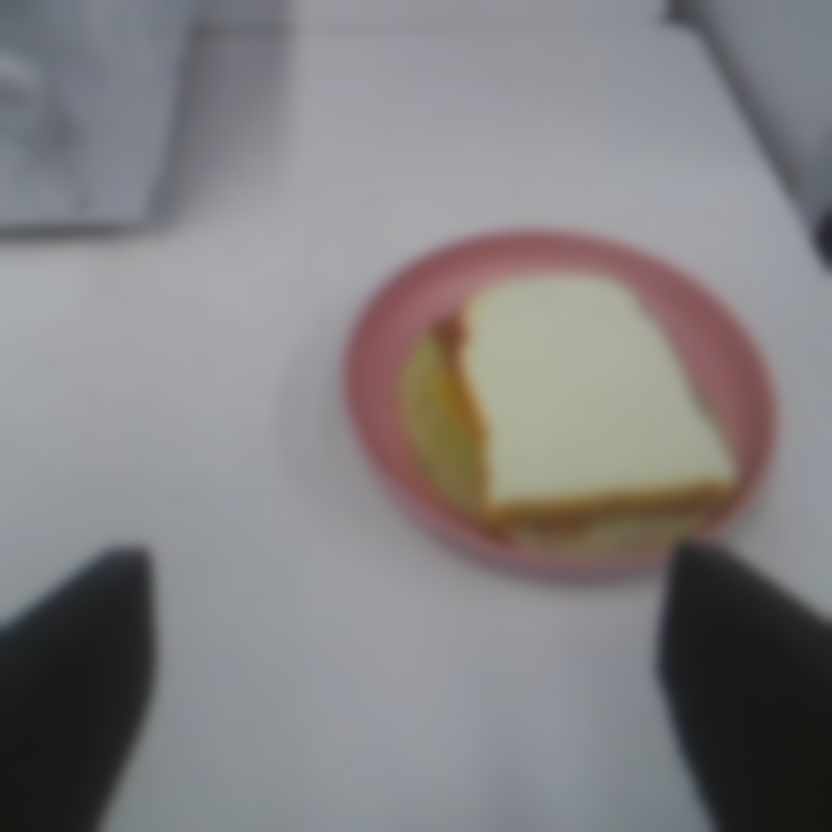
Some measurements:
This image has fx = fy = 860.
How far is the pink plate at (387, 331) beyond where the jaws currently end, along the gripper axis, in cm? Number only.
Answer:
33.2
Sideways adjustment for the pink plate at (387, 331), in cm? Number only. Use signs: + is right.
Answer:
-0.5
